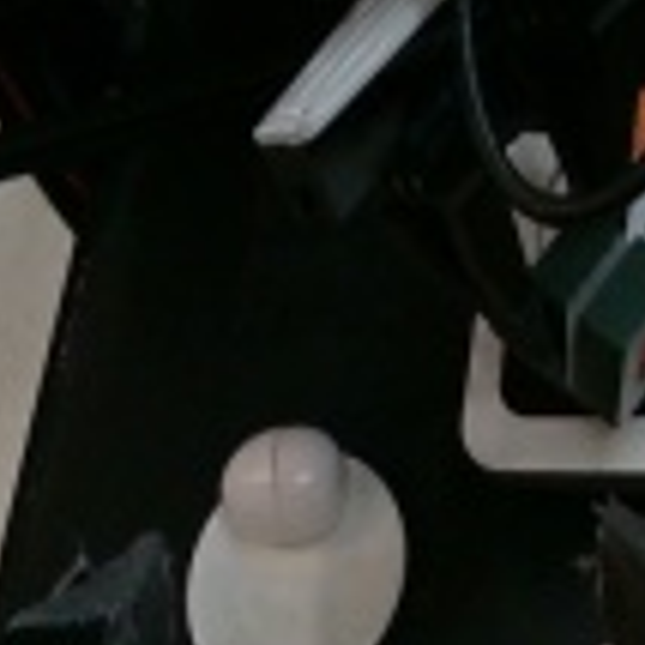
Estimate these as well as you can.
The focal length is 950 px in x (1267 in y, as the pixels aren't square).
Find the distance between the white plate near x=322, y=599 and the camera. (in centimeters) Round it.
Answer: about 41 centimeters
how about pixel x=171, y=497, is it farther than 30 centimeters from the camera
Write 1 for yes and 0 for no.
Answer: 1
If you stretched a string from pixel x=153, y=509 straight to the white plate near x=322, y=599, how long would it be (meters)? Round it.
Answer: about 0.11 meters
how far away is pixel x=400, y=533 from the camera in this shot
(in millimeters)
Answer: about 417 millimeters
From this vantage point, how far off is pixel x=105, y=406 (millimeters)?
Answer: about 522 millimeters
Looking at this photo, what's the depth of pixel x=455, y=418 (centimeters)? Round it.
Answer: about 45 centimeters
